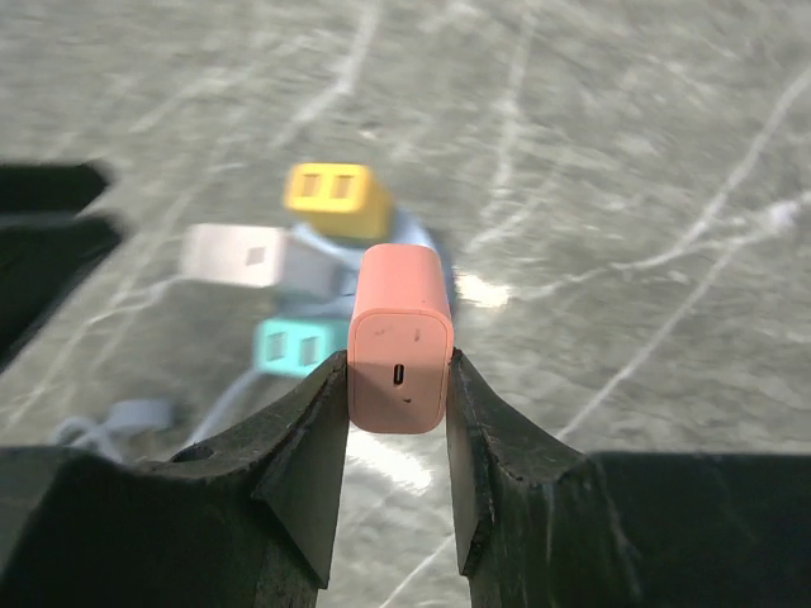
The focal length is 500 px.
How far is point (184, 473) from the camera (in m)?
0.060
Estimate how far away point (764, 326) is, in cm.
24.2
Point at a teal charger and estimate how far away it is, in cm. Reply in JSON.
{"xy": [292, 347], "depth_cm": 23.2}
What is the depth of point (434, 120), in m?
0.309
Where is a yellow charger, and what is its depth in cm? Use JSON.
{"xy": [338, 196], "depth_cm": 23.5}
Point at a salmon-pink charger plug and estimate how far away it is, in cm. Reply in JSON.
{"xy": [401, 328], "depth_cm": 12.9}
